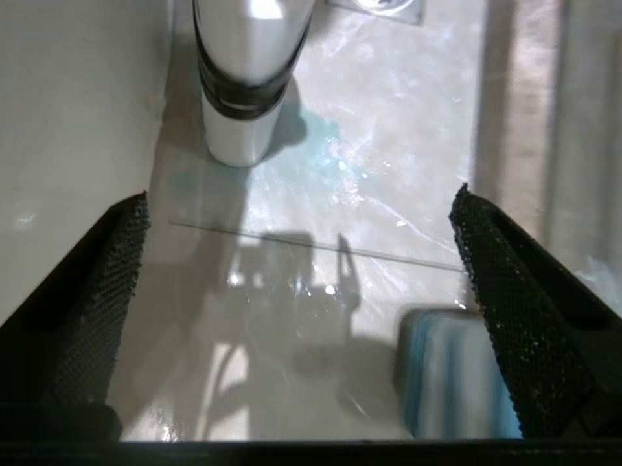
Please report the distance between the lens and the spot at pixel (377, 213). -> 0.400 m
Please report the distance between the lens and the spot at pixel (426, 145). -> 0.421 m
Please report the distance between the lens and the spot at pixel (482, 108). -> 0.439 m
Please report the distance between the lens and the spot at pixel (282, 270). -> 0.374 m
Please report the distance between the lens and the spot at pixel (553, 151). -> 0.409 m
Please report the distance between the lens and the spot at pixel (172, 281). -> 0.354 m
